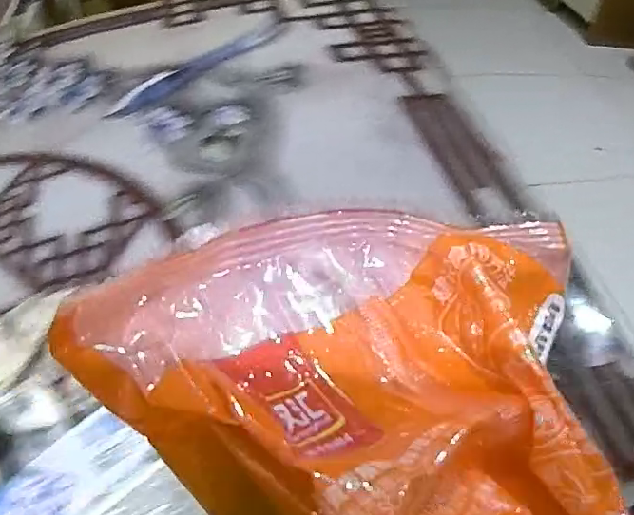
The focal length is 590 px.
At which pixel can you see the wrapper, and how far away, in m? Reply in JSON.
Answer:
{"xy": [395, 451], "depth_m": 0.083}

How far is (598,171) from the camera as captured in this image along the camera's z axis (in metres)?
1.636

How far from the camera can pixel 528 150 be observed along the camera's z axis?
167.5 cm

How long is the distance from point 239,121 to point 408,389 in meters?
0.396

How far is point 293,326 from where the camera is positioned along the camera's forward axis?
9.9cm

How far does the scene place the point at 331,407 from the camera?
8.8cm

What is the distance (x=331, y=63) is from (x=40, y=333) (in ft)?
1.223

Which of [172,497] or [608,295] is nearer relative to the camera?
[172,497]

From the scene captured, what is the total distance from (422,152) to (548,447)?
0.370m

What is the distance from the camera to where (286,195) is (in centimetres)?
40.0

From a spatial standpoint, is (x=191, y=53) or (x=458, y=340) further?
(x=191, y=53)

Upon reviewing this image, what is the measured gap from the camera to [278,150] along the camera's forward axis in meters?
0.433

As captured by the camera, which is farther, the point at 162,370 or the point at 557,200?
the point at 557,200

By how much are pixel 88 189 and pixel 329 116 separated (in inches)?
7.63

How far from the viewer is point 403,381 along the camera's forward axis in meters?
0.094

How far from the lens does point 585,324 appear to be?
33.1cm

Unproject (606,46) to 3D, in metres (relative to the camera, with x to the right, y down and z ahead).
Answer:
(1.217, -0.999, 2.269)

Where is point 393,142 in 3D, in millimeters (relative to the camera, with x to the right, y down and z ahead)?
(56, -89, 444)
